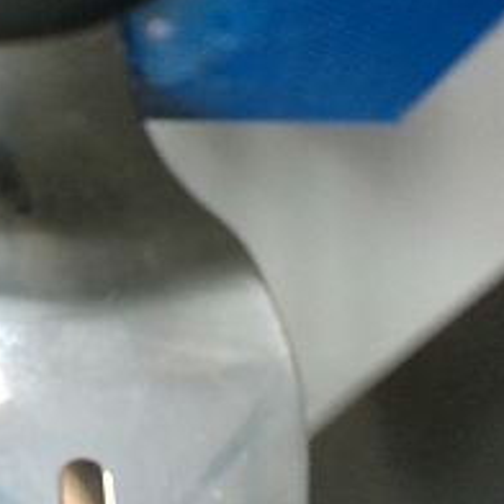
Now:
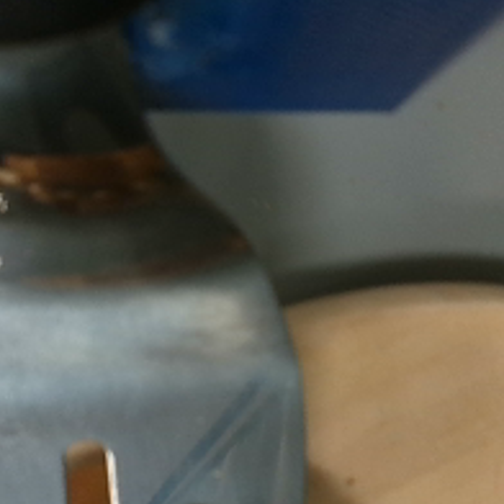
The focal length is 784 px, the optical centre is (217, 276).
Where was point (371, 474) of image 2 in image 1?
out of view
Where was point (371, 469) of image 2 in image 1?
out of view
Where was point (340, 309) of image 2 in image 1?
out of view
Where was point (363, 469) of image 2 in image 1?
out of view
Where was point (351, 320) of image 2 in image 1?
out of view
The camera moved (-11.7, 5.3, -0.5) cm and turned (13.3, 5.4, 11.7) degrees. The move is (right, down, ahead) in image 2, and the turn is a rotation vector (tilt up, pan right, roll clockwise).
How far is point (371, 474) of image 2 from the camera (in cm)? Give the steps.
Same point in image 1: out of view, so can't triangulate
Depth ≈ 12.7 cm
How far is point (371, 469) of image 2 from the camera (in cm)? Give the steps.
Same point in image 1: out of view, so can't triangulate
Depth ≈ 12.7 cm
